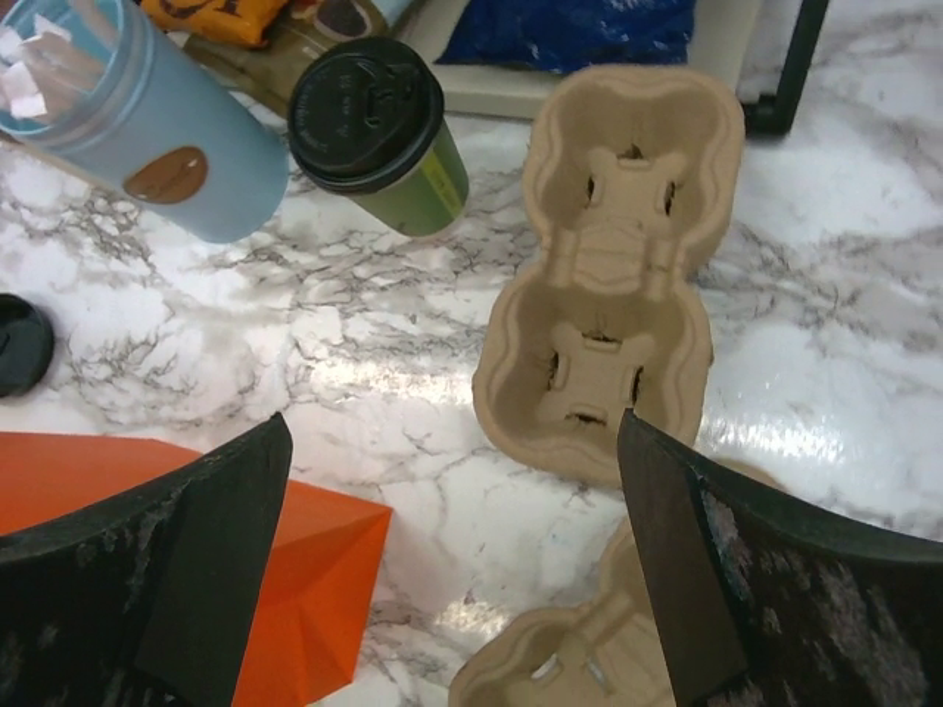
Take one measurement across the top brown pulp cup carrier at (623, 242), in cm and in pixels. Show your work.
Real size ≈ 21.2 cm
Opposite edges: (568, 476), (665, 68)
Size in pixels = √((665 − 568)² + (476 − 68)²) = 419 px
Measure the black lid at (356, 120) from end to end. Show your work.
Real size ≈ 8.5 cm
Opposite edges: (305, 172), (419, 58)
Size in pixels = √((419 − 305)² + (172 − 58)²) = 161 px
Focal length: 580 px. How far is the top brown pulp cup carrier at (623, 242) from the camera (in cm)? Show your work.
Depth = focal length × real size ÷ size in pixels = 580 × 21.2 ÷ 419 = 29.3 cm
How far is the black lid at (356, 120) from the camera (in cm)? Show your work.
Depth = focal length × real size ÷ size in pixels = 580 × 8.5 ÷ 161 = 30.6 cm
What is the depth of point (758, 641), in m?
0.077
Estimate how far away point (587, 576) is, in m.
0.334
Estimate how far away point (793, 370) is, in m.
0.325
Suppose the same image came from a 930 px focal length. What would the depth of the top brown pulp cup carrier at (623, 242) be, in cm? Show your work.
Depth = focal length × real size ÷ size in pixels = 930 × 21.2 ÷ 419 = 47.1 cm
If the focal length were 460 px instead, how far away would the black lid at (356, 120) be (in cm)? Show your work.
Depth = focal length × real size ÷ size in pixels = 460 × 8.5 ÷ 161 = 24.3 cm
